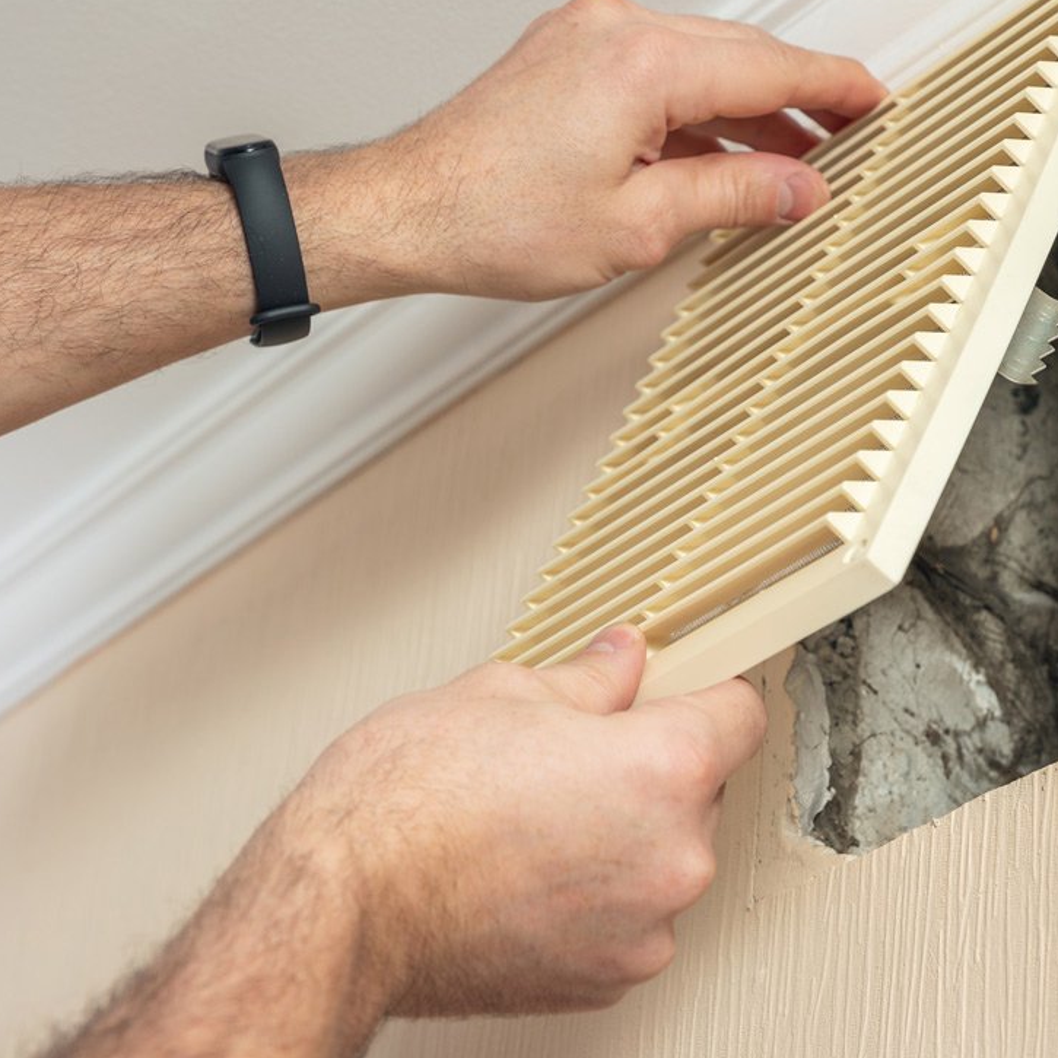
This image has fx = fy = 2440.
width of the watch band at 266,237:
1.5 centimeters
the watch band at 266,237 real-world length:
6.2 centimeters
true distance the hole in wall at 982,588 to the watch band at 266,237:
23.4 centimeters
